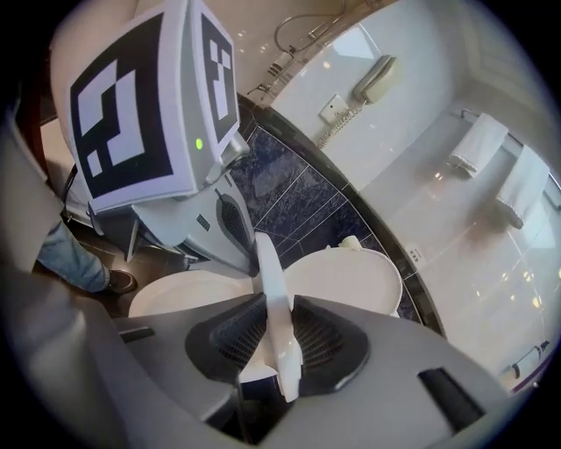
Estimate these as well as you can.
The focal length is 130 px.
**How far apart are the spot at pixel <302, 145> and the spot at pixel <391, 253> in real space, point to point? I need it in centimetres. Round it. Leave out the unit.**
54

**How far off is the spot at pixel <282, 231> from whoever took this picture? I need it in centimetres. Round it. Leave out the unit.**
75

**Tell me if the spot at pixel <168, 189> is nearer to the camera than 2 cm. Reply YES or NO.**
NO.

